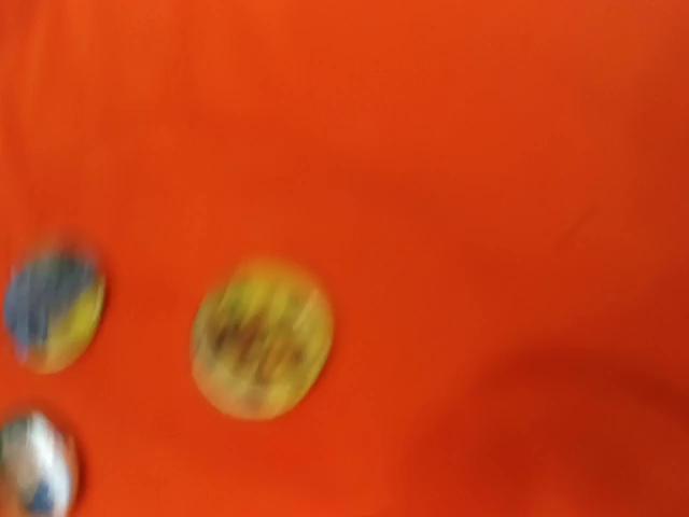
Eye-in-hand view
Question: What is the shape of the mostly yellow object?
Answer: round, slightly oval

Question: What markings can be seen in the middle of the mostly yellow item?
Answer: blurry dark brown patches

Question: Compare the depth of the point at 682,395 and the point at 518,61. Which is farther?
Answer: the point at 518,61

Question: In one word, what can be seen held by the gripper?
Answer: nothing

